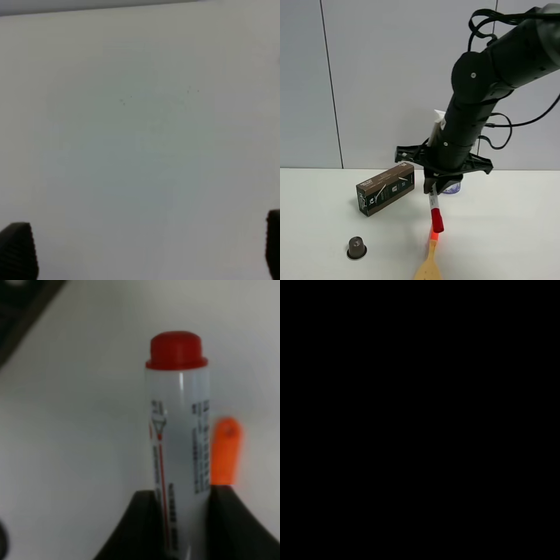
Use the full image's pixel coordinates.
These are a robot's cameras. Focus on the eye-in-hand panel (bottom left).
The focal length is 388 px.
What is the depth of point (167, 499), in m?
0.10
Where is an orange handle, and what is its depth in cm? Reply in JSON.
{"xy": [226, 451], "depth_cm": 19.7}
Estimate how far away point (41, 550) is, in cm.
22.6
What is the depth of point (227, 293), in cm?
19.7
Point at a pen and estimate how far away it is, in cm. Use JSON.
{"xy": [176, 440], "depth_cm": 9.6}
